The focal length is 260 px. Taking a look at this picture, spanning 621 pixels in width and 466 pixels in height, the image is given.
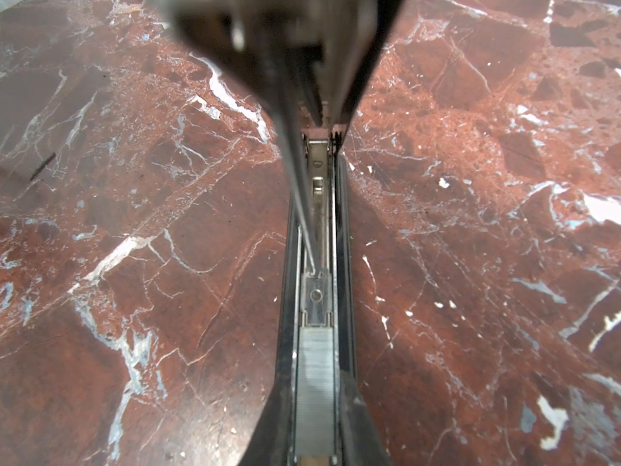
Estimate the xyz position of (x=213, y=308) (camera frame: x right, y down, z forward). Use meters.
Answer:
(-0.051, 0.037, 0.139)

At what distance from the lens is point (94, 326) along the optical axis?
0.143 m

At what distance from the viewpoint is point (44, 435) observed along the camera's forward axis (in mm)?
125

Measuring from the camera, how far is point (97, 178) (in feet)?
0.614

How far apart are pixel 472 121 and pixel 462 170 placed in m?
0.037

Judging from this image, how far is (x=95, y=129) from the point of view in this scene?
0.208m

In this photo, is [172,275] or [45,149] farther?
[45,149]

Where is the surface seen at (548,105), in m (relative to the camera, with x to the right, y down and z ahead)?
(0.148, -0.074, 0.163)

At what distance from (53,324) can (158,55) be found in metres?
0.217

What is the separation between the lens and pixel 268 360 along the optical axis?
0.125 metres

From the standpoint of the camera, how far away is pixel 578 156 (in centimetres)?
14.7

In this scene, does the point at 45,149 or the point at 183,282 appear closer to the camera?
the point at 183,282

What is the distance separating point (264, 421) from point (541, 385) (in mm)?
117

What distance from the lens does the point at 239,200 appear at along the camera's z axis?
0.164 meters

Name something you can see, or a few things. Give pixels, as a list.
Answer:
- staples (313,363)

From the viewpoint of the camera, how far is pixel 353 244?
143 millimetres

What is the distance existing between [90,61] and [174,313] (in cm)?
25.7

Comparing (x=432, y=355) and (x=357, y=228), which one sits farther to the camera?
(x=357, y=228)
